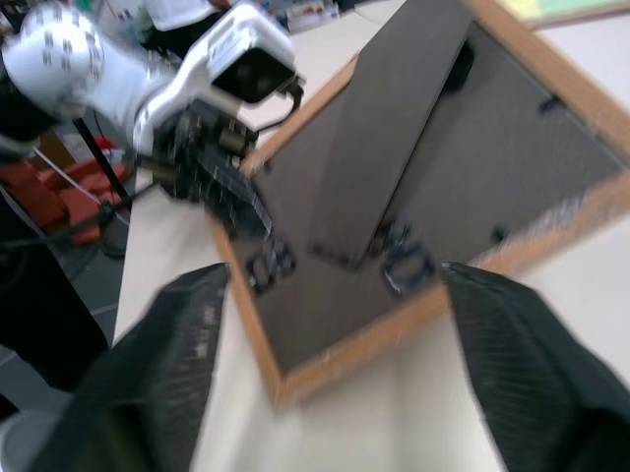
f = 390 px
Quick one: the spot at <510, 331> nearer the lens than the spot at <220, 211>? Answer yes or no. yes
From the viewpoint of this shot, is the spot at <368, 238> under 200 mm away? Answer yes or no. yes
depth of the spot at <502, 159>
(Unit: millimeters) 137 mm
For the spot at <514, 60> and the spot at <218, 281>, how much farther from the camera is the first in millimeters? 49 mm
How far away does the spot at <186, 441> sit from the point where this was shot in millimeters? 70 mm
